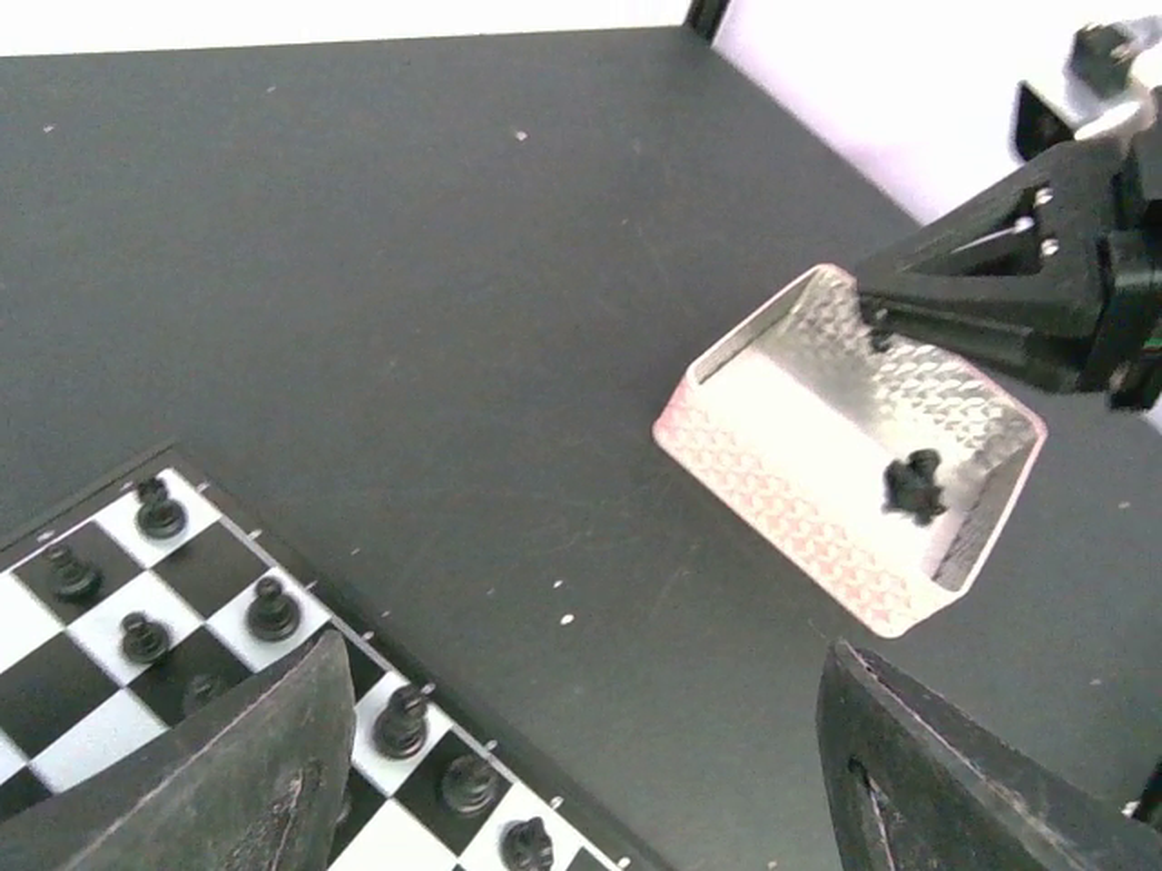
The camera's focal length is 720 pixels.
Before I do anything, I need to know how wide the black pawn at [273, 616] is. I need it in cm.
1.9 cm
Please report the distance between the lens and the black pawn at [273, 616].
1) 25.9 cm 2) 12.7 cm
1
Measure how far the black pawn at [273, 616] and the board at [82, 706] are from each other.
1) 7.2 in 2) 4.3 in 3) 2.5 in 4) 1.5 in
3
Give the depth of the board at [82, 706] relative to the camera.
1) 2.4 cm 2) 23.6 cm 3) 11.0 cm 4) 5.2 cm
2
